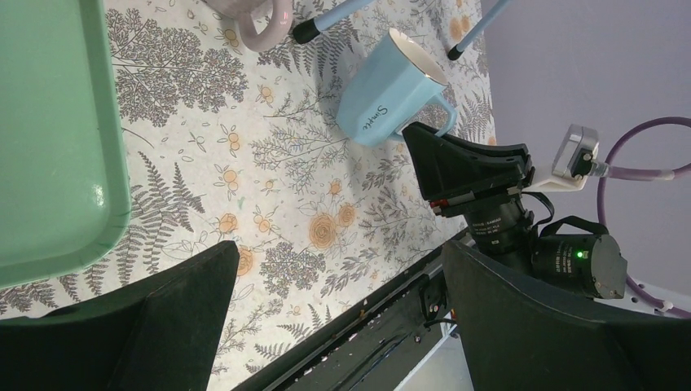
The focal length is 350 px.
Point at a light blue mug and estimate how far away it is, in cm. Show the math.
Location: (399, 81)
Endpoints: (369, 146), (434, 61)
Span in pixels = √((434 − 369)² + (146 − 61)²) = 107 px
Real span ≈ 11.3 cm
Depth = focal length × real span ÷ span in pixels = 350 × 11.3 ÷ 107 = 37.0 cm
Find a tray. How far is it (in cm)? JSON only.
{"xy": [63, 170], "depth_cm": 24.1}
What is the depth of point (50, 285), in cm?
24.0
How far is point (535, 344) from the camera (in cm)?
7.8
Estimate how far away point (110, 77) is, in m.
0.25
